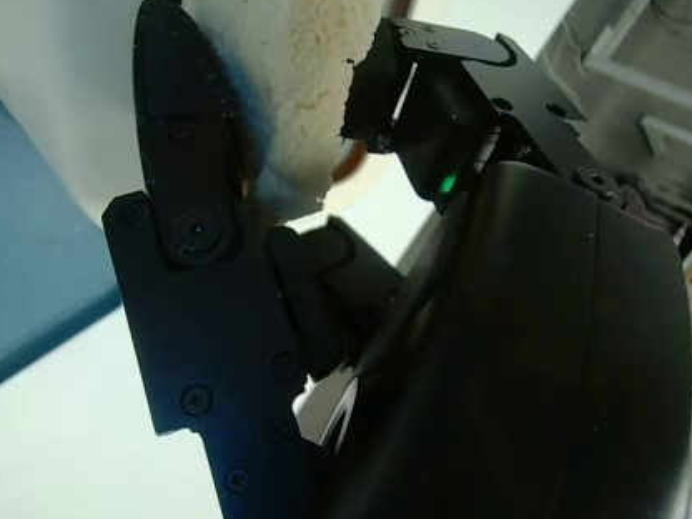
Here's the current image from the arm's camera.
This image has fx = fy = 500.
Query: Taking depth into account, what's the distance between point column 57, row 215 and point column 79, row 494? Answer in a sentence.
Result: In the real scene, point column 57, row 215 and point column 79, row 494 are separated by 314 millimeters, point to point.
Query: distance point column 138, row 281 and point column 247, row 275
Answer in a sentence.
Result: The distance from point column 138, row 281 to point column 247, row 275 is 16 millimeters.
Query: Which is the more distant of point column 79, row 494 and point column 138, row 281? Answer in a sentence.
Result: Checking point column 79, row 494 against point column 138, row 281, the farther from the camera turns out to be point column 79, row 494.
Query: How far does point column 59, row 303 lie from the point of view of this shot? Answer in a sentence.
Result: The image puts point column 59, row 303 at a depth of 336 millimeters.
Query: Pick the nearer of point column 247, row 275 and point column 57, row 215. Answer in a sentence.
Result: When point column 247, row 275 and point column 57, row 215 are compared by distance to the camera, the closer is point column 247, row 275.
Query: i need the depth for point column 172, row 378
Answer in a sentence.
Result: The range from the camera to point column 172, row 378 is 71 millimeters.
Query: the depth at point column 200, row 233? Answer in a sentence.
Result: From the viewpoint of this photo, point column 200, row 233 is 77 millimeters away.
